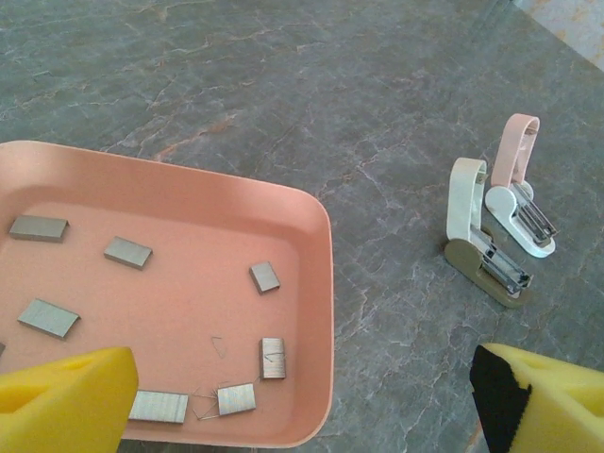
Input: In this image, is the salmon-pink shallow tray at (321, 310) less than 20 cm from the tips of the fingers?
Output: Yes
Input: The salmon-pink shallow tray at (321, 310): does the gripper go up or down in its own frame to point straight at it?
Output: Down
